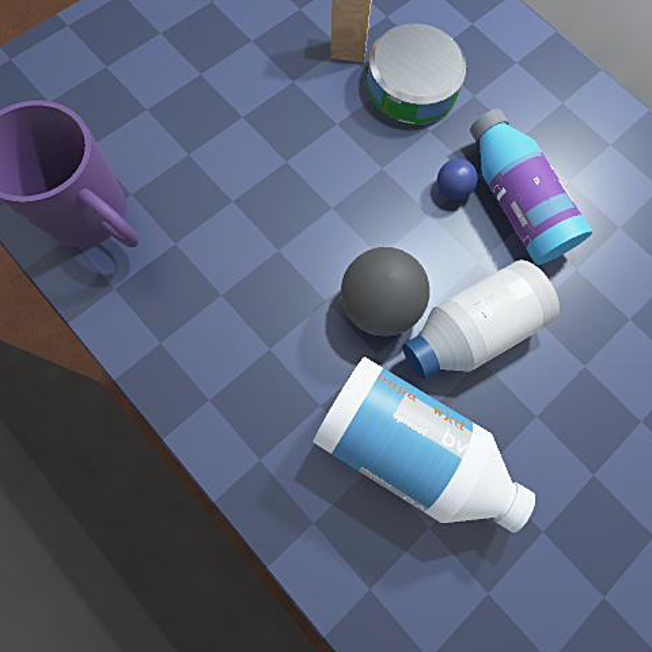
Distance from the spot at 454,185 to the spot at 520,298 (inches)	4.5 inches
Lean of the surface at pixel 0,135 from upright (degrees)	2°
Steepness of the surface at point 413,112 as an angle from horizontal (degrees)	90°
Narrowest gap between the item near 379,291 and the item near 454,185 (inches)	3.0 inches
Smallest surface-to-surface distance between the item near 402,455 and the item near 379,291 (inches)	0.8 inches
